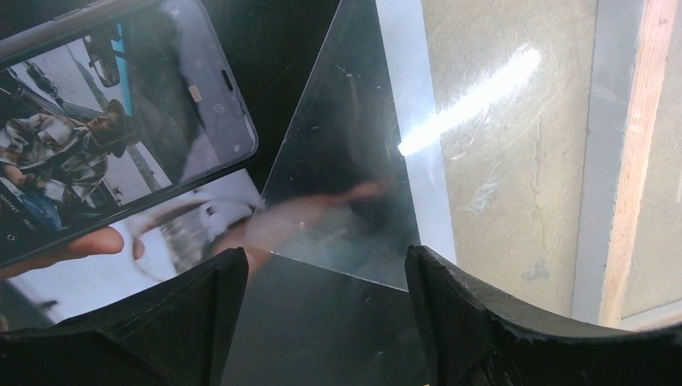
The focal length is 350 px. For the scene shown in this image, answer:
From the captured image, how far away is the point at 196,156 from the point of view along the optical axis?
0.141 m

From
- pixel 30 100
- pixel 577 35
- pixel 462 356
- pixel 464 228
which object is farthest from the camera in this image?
pixel 464 228

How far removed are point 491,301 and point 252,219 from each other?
0.356 ft

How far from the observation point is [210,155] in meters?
0.142

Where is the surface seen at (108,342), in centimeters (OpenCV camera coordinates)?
(-4.3, 2.7, 6.2)

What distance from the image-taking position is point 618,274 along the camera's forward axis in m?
0.206

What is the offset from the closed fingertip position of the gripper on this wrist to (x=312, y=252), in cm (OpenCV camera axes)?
(-0.9, 0.3, 2.4)

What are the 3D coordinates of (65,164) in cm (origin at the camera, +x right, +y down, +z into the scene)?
(-11.0, -1.3, 13.4)

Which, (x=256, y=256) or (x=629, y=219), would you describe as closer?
(x=256, y=256)

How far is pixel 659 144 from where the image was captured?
18.0cm

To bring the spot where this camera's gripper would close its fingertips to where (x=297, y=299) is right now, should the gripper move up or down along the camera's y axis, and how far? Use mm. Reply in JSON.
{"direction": "down", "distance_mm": 30}

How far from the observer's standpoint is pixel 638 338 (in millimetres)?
40

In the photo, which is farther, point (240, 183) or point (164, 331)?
point (240, 183)

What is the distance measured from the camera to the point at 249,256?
0.167 m

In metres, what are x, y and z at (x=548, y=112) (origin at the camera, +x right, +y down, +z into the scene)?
(0.095, -0.039, 0.161)

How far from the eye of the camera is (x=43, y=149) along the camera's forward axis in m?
0.130

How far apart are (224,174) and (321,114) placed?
48 millimetres

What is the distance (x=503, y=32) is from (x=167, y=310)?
0.156 metres

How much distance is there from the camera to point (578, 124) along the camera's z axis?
0.167 metres

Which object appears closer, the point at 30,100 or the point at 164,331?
the point at 164,331

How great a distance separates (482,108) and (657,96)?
0.092 meters

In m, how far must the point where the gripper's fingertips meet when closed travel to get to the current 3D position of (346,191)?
0.031

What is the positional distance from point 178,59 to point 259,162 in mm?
48

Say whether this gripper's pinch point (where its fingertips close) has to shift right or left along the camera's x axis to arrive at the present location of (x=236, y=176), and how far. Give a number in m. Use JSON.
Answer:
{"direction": "left", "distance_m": 0.039}

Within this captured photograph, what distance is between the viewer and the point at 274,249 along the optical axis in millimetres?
167

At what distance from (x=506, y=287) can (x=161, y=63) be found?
8.29 inches

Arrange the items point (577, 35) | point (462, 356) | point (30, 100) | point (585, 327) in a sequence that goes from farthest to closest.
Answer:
1. point (577, 35)
2. point (30, 100)
3. point (462, 356)
4. point (585, 327)
